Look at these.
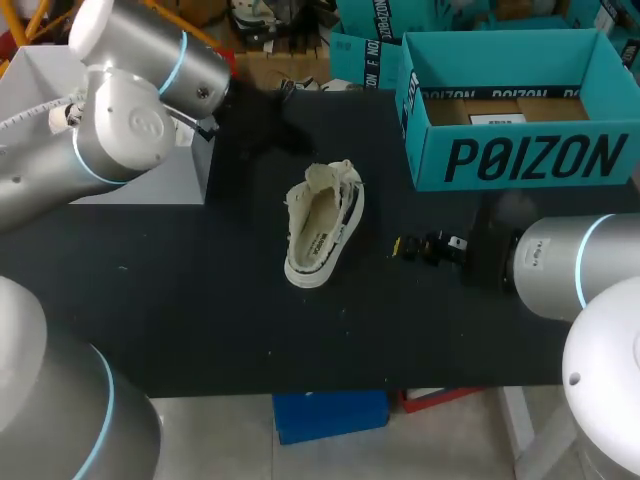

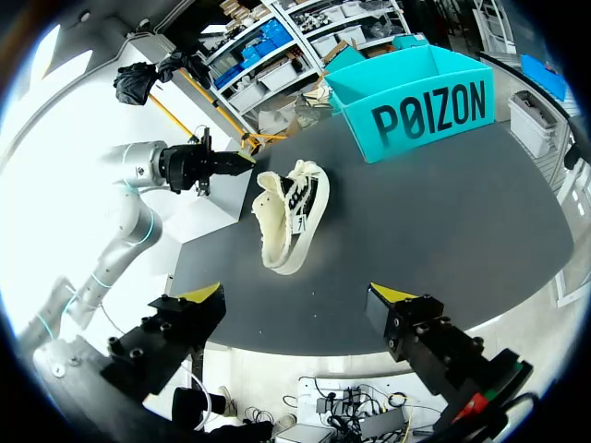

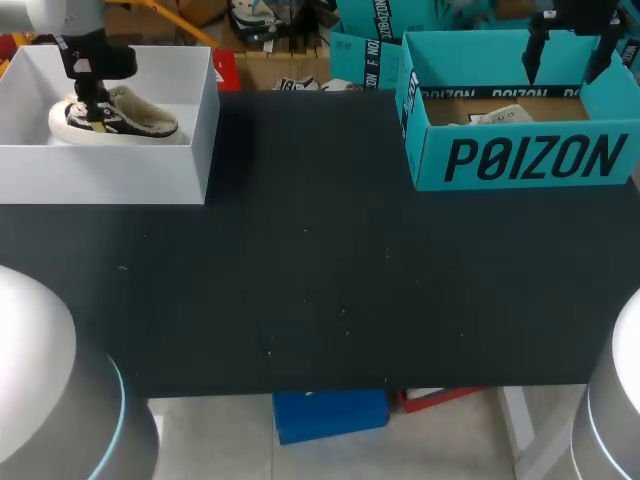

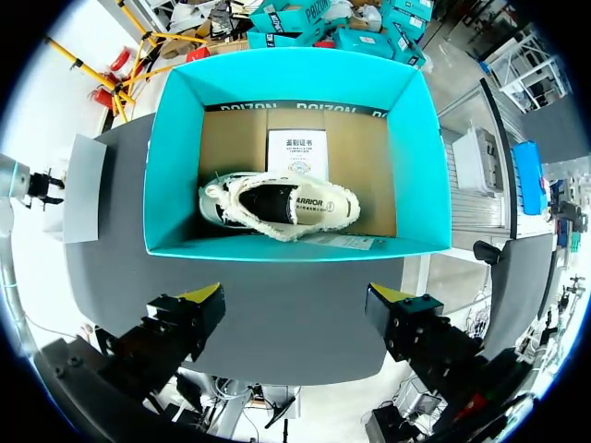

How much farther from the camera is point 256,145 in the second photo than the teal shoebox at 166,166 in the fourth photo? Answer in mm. 2017
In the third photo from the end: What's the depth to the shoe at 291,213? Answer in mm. 340
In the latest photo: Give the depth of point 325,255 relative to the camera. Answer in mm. 202
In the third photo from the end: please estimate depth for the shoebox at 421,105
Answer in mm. 272
